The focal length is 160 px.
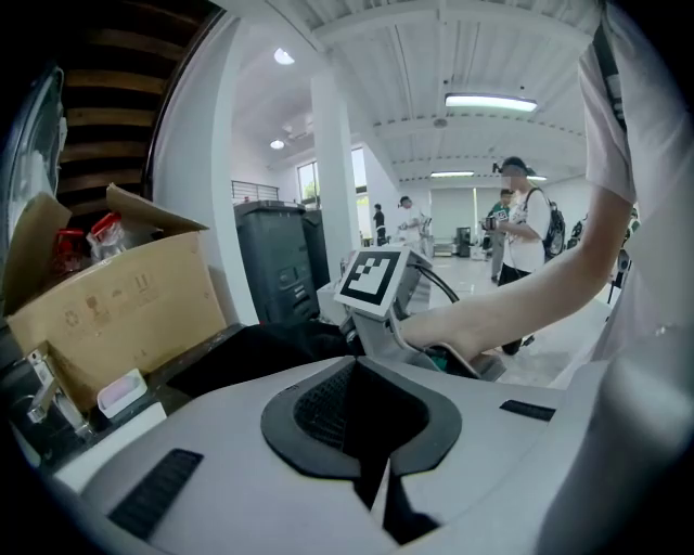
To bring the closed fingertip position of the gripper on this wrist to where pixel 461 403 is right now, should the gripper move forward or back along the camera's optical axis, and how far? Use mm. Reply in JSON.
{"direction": "back", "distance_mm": 62}

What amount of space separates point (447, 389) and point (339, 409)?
6.3cm

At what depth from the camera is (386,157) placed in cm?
328.8

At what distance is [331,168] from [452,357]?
1.402 metres

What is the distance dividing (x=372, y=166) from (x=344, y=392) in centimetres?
525.2

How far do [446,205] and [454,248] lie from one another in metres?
1.406

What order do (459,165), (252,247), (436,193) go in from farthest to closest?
1. (436,193)
2. (459,165)
3. (252,247)

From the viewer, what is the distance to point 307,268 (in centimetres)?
124.7

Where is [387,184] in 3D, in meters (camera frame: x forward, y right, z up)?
(4.295, 1.028, 2.627)

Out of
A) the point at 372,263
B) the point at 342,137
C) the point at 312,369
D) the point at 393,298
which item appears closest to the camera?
the point at 312,369

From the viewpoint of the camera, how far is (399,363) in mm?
95

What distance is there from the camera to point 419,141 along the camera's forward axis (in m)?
2.722

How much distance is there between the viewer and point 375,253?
159mm

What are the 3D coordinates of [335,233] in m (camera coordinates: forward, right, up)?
(1.290, -0.129, 0.344)

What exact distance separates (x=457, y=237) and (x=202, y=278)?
5.828 meters

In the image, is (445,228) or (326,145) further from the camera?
(445,228)

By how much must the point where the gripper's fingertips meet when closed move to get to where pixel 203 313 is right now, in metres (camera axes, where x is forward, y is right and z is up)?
(0.234, -0.402, -0.046)

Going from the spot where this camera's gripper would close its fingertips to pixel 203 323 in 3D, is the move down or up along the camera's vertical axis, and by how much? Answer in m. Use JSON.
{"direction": "down", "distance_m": 0.074}

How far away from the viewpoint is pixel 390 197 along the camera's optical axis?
14.415ft

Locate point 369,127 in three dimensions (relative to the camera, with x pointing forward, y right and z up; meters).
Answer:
(2.087, 0.279, 2.390)

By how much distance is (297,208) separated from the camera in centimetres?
107.2

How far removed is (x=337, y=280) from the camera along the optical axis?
1.009 metres

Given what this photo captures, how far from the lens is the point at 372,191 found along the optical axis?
4434mm

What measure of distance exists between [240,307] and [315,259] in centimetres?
87.2

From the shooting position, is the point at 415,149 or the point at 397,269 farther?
the point at 415,149

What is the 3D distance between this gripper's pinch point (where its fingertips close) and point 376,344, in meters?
0.017

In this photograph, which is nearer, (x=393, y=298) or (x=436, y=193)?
(x=393, y=298)
